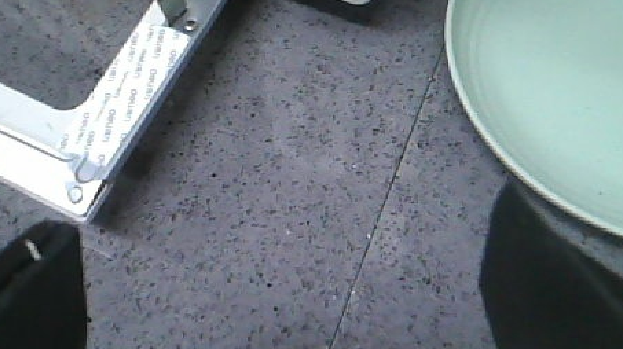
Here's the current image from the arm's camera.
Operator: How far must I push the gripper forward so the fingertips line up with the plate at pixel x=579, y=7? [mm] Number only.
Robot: 257
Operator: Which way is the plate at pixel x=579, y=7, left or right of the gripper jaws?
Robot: right
